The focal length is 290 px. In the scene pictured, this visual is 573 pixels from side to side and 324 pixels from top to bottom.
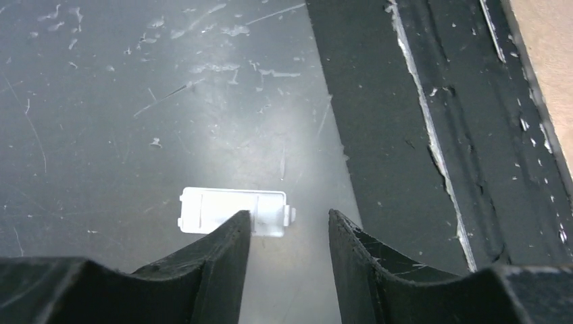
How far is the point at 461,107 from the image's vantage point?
0.16 meters

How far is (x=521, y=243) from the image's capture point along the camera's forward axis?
0.492 feet

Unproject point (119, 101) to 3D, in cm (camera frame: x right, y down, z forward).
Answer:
(-9.8, -3.7, 16.6)

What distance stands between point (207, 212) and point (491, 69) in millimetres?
174

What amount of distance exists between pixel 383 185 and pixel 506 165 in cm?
6.7

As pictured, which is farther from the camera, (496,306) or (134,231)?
(134,231)

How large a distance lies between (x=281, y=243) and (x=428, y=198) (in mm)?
80

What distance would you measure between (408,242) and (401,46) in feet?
0.35

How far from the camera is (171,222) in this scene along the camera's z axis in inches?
6.20

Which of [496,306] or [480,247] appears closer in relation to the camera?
[496,306]

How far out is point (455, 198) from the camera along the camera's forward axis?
153mm

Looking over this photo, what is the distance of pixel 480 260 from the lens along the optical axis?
14.9 centimetres

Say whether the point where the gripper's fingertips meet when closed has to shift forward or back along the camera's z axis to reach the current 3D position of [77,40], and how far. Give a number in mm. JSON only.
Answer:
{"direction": "forward", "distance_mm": 23}

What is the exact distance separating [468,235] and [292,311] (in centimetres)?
9.9

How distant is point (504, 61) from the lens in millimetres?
160

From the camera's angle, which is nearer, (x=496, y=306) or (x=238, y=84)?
(x=496, y=306)

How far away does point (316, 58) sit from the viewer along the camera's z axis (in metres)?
0.16

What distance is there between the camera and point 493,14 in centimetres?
16.3

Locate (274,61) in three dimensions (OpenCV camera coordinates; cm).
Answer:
(-1.0, -5.9, 16.4)

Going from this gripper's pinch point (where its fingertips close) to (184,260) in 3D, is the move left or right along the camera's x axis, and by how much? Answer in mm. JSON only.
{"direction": "left", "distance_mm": 28}

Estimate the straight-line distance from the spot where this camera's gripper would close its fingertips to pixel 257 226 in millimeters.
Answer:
19

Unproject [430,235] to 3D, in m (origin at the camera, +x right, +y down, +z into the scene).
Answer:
(0.071, 0.036, 0.151)

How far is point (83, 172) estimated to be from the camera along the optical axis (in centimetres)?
16.3

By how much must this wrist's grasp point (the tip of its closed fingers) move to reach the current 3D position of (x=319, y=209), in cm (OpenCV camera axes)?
(1.6, -0.3, 0.6)

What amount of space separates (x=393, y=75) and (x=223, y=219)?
121mm
